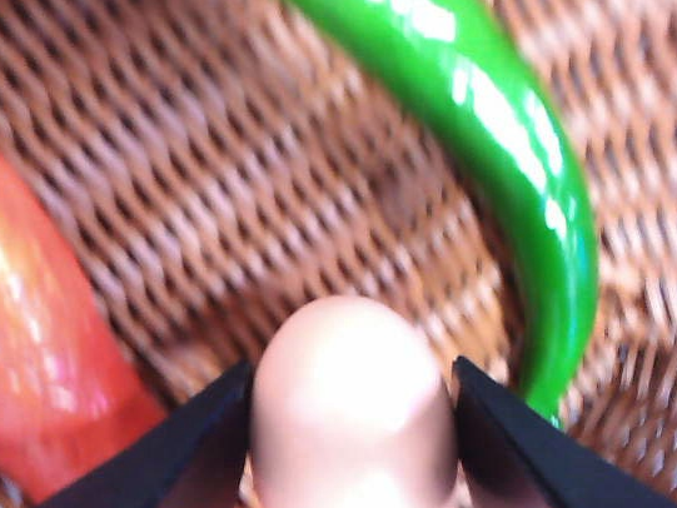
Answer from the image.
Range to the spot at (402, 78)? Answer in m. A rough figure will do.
0.11 m
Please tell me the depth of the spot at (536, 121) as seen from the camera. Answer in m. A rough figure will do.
0.11 m
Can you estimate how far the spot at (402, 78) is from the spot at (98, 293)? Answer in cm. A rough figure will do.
8 cm
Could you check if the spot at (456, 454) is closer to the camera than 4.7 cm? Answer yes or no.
No
